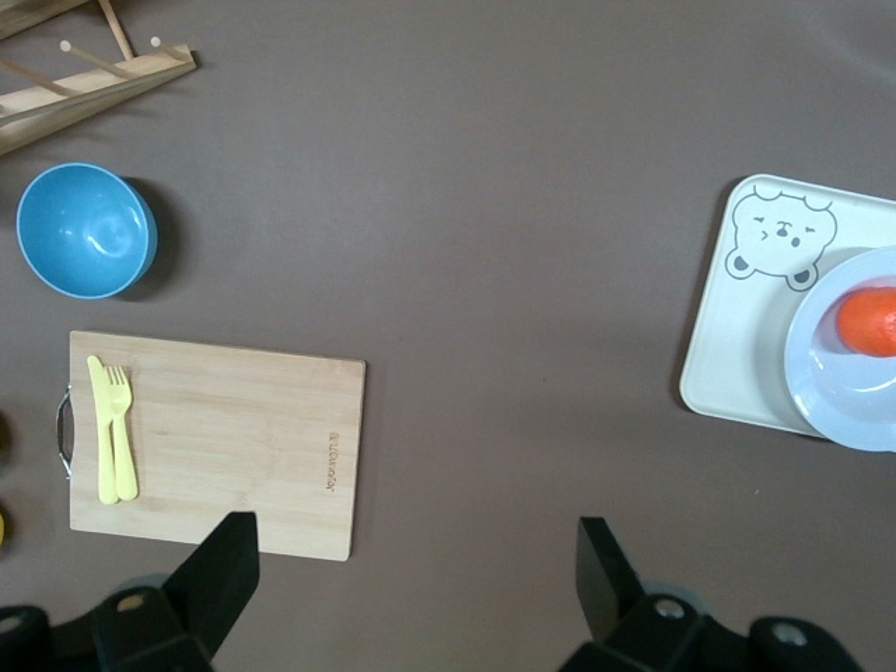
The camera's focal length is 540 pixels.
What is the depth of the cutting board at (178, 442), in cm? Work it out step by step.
Physical span ≈ 32.5 cm
Endpoints: (74, 431), (355, 461)
Apparent span = √((355 - 74)² + (461 - 431)²) = 283 px
Distance from the camera = focal length · physical span / apparent span = 540 · 32.5 / 283 = 62.0 cm
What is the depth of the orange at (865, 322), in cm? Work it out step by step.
Physical span ≈ 6.8 cm
Endpoints: (865, 289), (865, 353)
Apparent span = 353 - 289 = 64 px
Distance from the camera = focal length · physical span / apparent span = 540 · 6.8 / 64 = 57.4 cm
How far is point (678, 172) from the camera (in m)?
0.582
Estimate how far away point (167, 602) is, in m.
0.108
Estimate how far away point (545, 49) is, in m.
0.565
